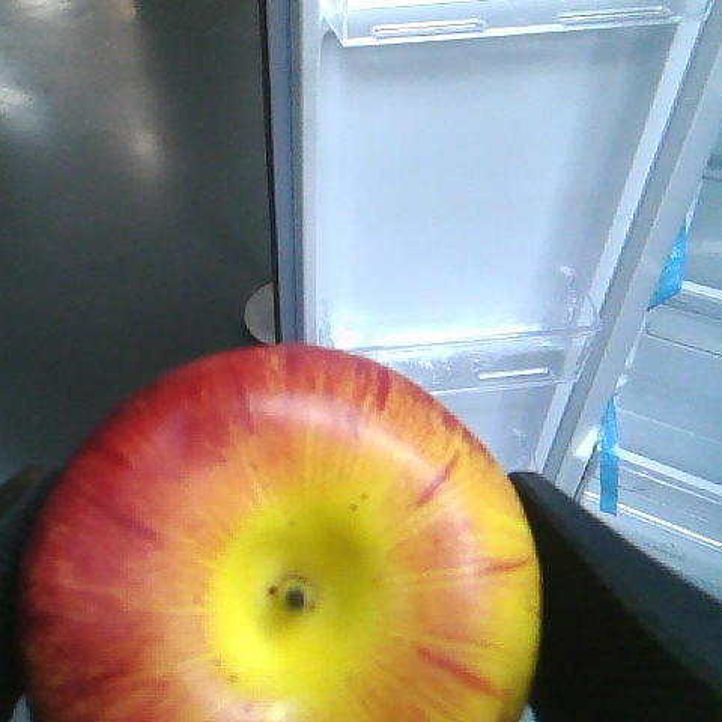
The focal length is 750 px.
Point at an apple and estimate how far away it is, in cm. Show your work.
Position in the image: (282, 540)
Edge pixels: (33, 533), (530, 533)
Apparent span = 530 - 33 = 497 px
Real span: about 6.4 cm
Distance = focal length * real span / apparent span = 750 * 6.4 / 497 = 9.7 cm
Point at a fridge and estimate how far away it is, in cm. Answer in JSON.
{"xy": [519, 188], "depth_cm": 71.9}
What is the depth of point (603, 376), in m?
0.93
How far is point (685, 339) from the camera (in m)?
1.33
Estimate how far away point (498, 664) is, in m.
0.09
